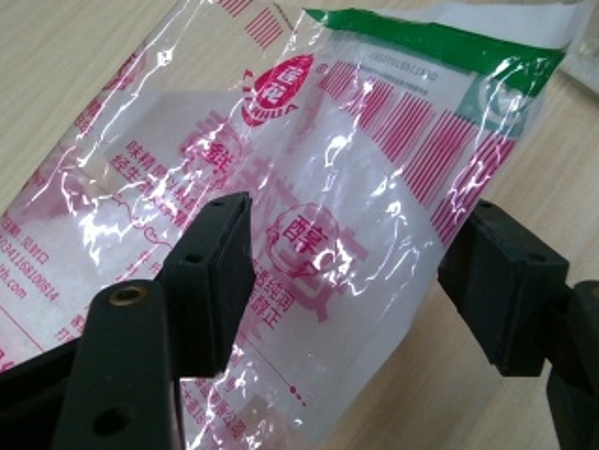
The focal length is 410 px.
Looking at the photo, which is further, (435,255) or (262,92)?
(262,92)

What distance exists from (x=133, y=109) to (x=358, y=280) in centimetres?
8.3

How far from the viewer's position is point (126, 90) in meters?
0.12

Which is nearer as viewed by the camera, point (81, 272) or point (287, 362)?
point (287, 362)

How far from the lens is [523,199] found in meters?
0.13

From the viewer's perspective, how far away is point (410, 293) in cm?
8.7

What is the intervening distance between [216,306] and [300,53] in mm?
82

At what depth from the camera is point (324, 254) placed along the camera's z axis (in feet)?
0.33

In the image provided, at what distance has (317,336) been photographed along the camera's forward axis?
98 millimetres

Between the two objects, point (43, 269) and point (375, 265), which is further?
point (43, 269)

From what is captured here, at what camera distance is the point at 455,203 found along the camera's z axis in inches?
3.20

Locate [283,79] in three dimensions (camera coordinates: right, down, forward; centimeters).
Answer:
(-0.4, -4.3, 12.1)

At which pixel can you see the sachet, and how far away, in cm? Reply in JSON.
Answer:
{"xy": [319, 177], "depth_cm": 10.6}

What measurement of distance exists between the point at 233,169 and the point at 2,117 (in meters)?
0.19

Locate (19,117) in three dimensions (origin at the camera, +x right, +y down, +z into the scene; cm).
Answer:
(-15.5, -6.0, 23.3)

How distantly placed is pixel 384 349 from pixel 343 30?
8.0cm

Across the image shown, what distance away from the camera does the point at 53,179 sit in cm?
12.3

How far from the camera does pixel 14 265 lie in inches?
4.85
